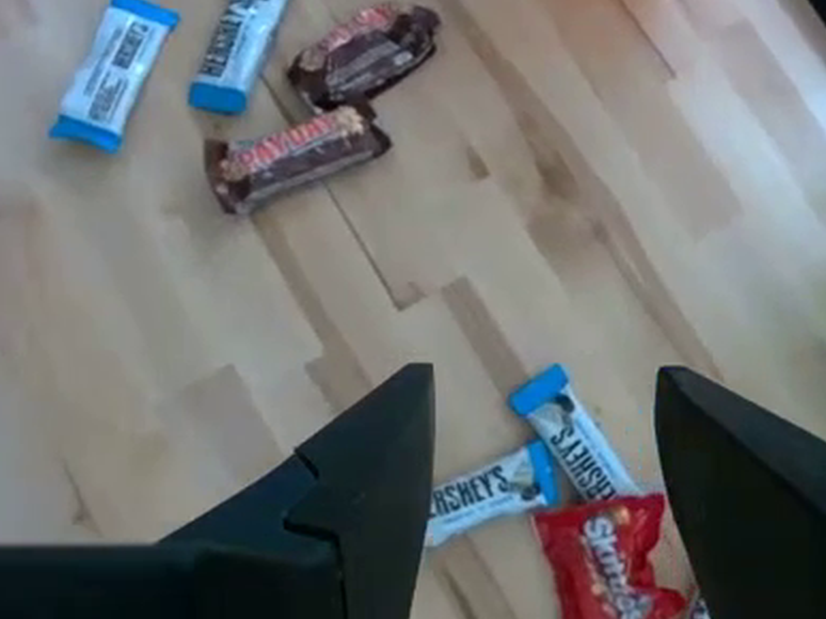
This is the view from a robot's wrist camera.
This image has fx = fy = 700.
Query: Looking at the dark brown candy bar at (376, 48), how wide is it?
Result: 43 mm
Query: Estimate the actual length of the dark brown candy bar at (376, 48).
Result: 89 mm
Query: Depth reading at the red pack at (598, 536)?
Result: 355 mm
